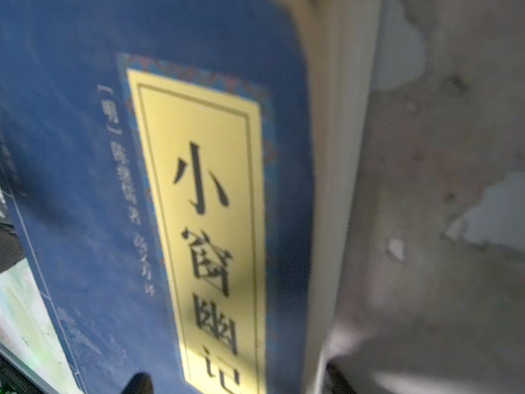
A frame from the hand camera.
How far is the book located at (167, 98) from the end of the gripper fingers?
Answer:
~7.3cm.
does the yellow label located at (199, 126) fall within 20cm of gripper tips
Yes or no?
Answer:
Yes.
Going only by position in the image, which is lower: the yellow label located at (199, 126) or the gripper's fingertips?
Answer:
The gripper's fingertips.
